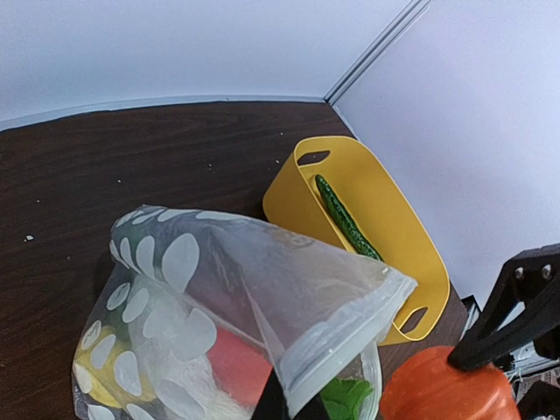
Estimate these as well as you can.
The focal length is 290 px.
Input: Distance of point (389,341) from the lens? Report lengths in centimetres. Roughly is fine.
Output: ~33 cm.
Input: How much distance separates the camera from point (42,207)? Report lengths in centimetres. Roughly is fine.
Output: ~26 cm.
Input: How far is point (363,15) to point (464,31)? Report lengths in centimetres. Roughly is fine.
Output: ~26 cm.
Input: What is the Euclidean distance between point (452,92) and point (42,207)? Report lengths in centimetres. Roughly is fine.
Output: ~83 cm.
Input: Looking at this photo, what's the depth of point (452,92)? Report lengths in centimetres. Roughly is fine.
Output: ~60 cm.
